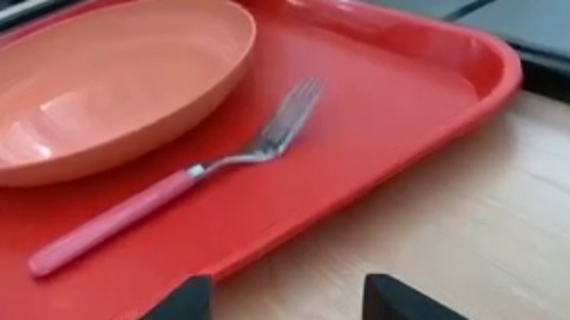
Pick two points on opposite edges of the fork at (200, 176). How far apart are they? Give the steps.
Real span ≈ 18.2 cm
Edges: (46, 275), (317, 102)
Span in the image = √((317 - 46)² + (275 - 102)²) = 322 px
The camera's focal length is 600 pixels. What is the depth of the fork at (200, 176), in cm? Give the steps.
Depth = focal length × real span / span in the image = 600 × 18.2 / 322 = 33.9 cm
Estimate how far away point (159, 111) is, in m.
0.409
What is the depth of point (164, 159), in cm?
36.6
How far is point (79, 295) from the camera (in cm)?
28.4
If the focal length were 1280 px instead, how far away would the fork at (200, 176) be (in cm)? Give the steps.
Depth = focal length × real span / span in the image = 1280 × 18.2 / 322 = 72.3 cm
